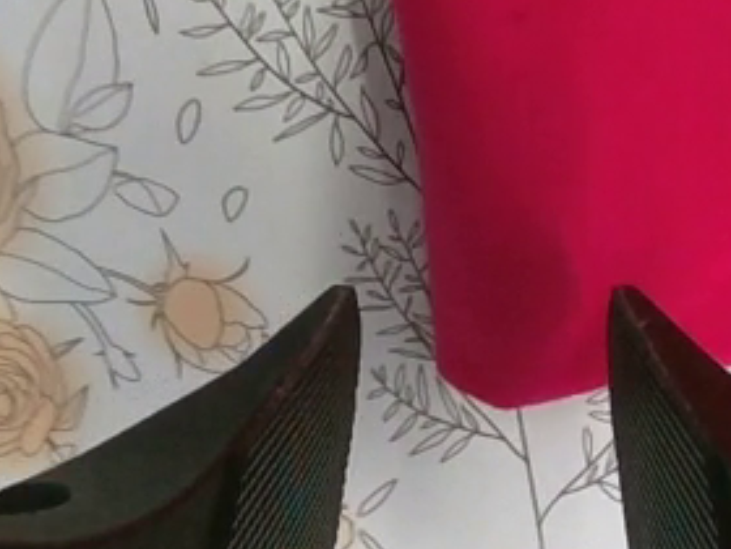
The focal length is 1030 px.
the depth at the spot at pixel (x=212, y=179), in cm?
17.3 cm.
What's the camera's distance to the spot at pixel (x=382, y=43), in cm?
16.5 cm.
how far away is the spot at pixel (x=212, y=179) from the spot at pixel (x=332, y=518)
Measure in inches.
2.7 in.
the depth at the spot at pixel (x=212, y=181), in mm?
173 mm.
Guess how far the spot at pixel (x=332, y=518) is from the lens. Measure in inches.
5.0 in.
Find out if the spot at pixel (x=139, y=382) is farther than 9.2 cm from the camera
Yes.
